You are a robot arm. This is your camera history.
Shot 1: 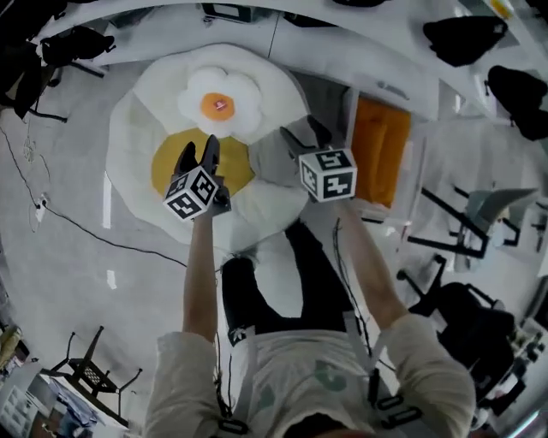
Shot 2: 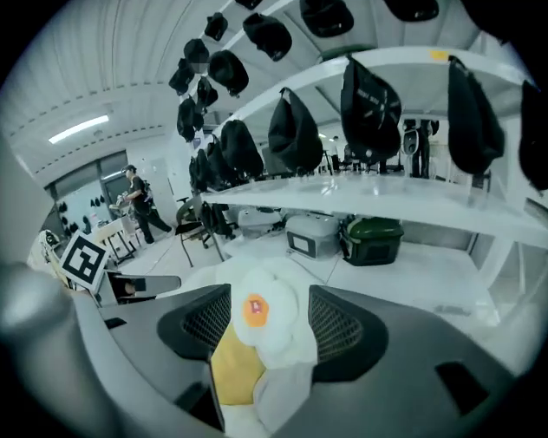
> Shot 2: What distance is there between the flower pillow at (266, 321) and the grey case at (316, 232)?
That's roughly 50.3cm.
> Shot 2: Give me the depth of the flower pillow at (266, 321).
I'd estimate 36.3cm.
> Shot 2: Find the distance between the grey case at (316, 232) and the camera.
It's roughly 70.7cm from the lens.
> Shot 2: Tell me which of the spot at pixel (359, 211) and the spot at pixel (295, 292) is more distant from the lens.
The spot at pixel (295, 292) is farther.
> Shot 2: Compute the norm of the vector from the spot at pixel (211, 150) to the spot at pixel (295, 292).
The distance is about 72.8cm.
